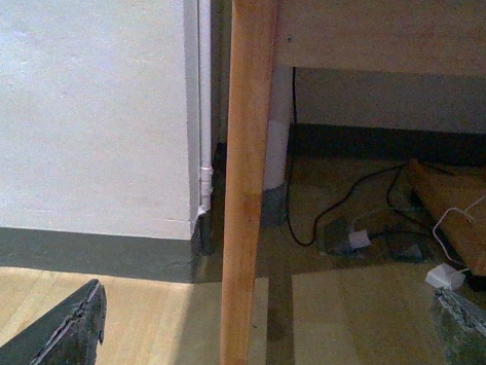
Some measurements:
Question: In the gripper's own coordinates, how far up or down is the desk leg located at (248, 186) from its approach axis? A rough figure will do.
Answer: Down: 4 in.

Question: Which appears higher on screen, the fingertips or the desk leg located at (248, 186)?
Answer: The desk leg located at (248, 186).

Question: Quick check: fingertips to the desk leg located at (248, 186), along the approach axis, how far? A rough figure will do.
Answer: Approximately 11 in.

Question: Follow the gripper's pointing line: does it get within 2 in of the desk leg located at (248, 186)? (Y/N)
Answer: N

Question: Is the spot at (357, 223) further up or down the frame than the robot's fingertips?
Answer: Up.

